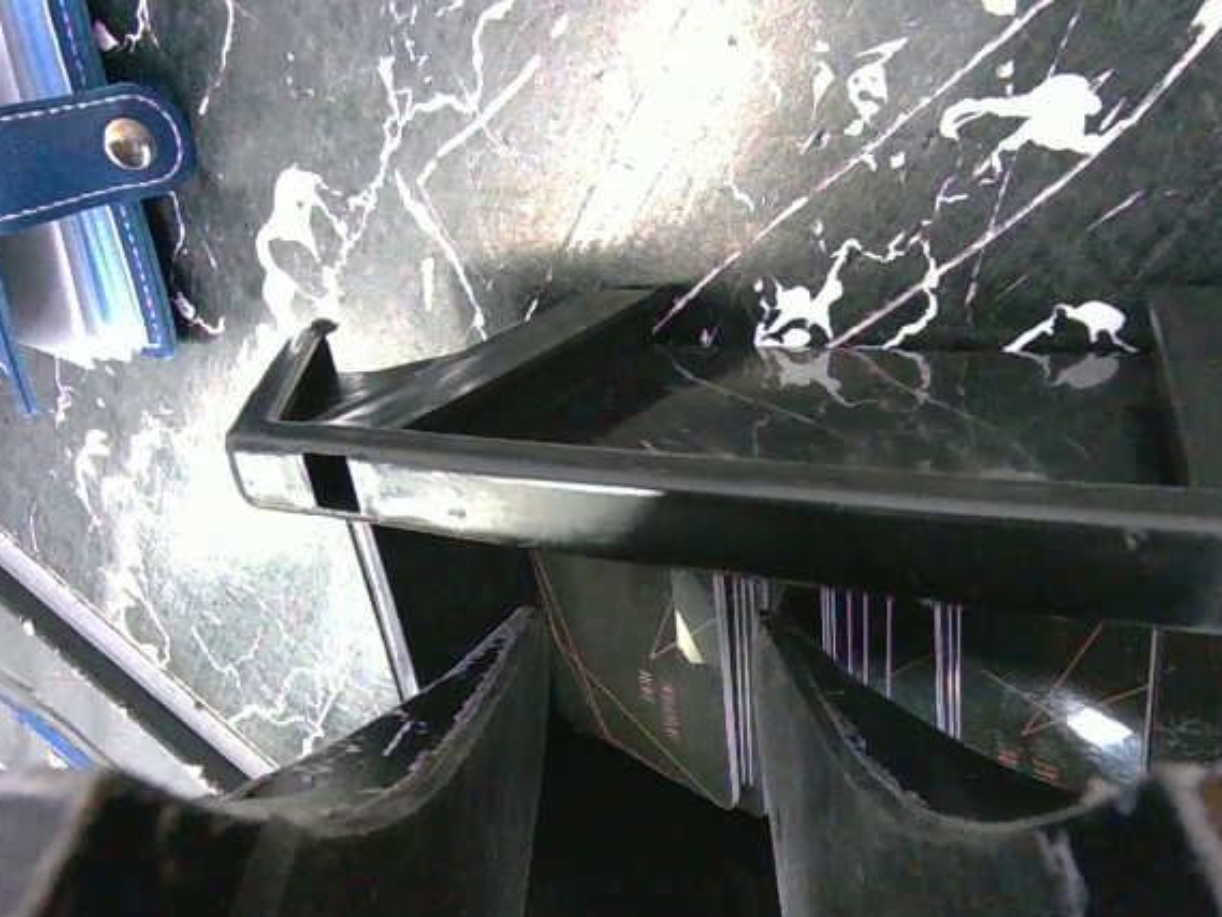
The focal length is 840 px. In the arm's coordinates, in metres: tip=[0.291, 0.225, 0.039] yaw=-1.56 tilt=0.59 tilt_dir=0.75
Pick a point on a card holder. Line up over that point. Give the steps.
Card holder: pixel (65, 159)
Spot straight below the gripper: (679, 602)
Offset right in the image: about -0.128 m
Offset up in the image: about 0.077 m
Image right, in the arm's axes = (cos(yaw), sin(yaw)) = (cos(-1.56), sin(-1.56)) = (0.011, -1.000)
Image up, in the arm's axes = (-sin(yaw), cos(yaw)) = (1.000, 0.011)
Move = offset right * image right + offset up * image up = -0.128 * (0.011, -1.000) + 0.077 * (1.000, 0.011) = (0.076, 0.129) m
Goal = tip + move = (0.291, 0.225) + (0.076, 0.129) = (0.367, 0.354) m
Distance to move = sqrt(0.076^2 + 0.129^2) = 0.150 m
Lined up before moving (within 0.02 m)? 0.150 >= 0.02, so no
